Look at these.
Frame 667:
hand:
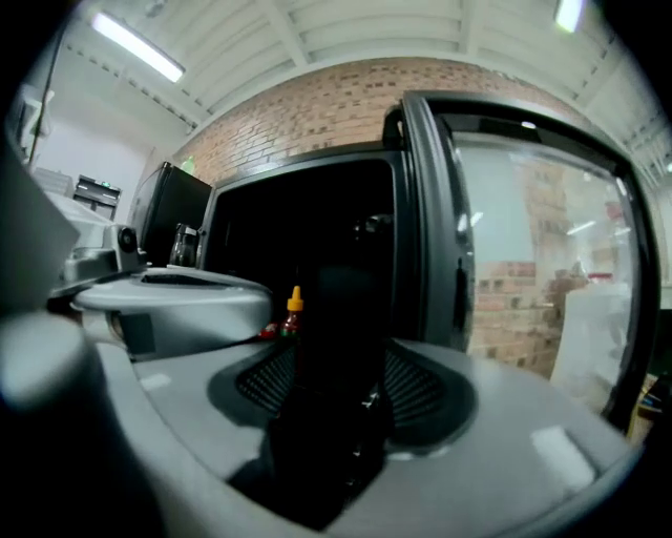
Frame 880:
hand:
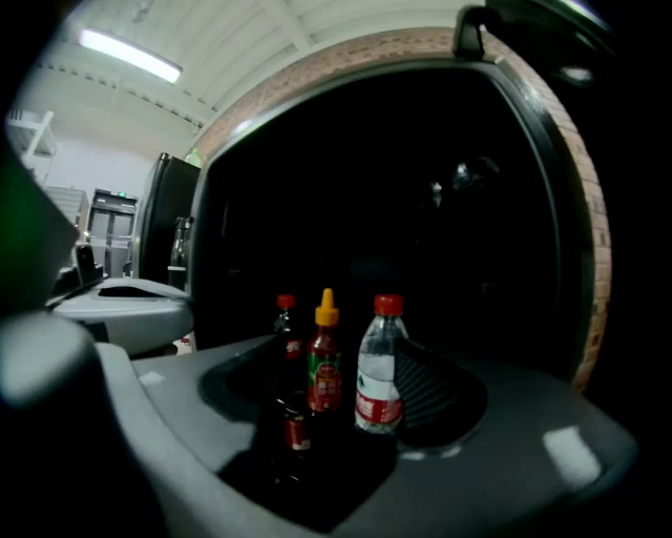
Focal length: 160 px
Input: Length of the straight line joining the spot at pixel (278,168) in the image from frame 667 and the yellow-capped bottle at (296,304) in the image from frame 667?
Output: 23.6 cm
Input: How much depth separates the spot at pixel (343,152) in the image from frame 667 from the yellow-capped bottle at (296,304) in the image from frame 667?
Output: 10.7 cm
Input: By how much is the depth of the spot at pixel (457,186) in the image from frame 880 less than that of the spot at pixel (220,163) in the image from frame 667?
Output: 80.1 cm
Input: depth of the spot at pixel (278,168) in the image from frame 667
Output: 21.3 cm
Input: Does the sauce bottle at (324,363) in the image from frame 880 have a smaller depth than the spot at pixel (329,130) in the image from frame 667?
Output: Yep
